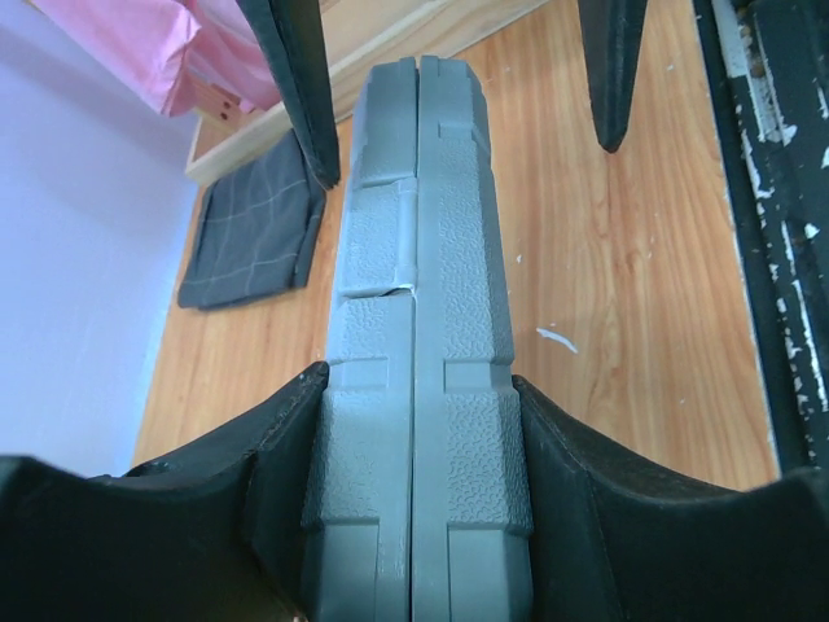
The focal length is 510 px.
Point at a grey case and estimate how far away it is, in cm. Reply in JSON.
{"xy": [419, 521], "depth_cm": 9.6}
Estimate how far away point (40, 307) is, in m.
0.625
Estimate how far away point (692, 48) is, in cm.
33.8
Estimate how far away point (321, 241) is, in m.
0.540
